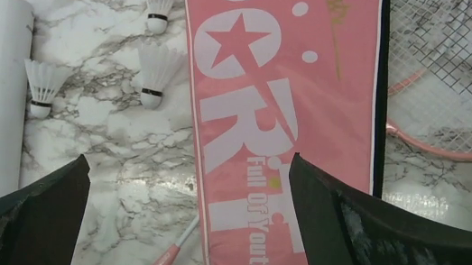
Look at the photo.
Q: distance from camera to the pink racket heads at 444,55? Roughly is fine. Reply in plain English.
A: It's about 36 cm away.
Q: Can you see if the pink racket heads at 444,55 is left of the fingertips?
A: No.
